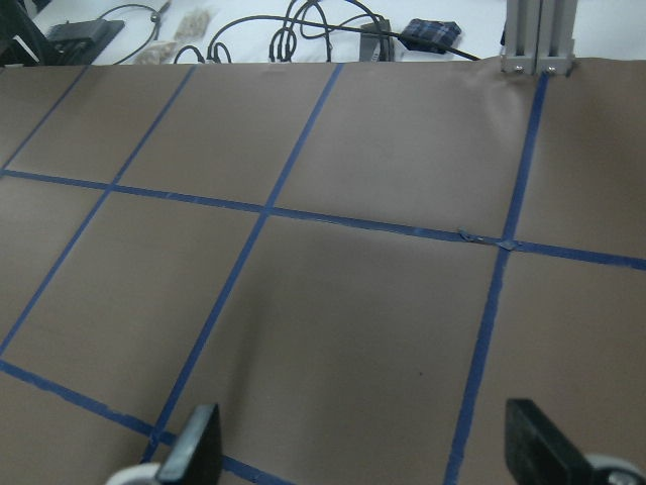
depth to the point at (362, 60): 68 centimetres
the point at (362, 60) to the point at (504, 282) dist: 43 centimetres
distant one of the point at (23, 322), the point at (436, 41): The point at (436, 41)
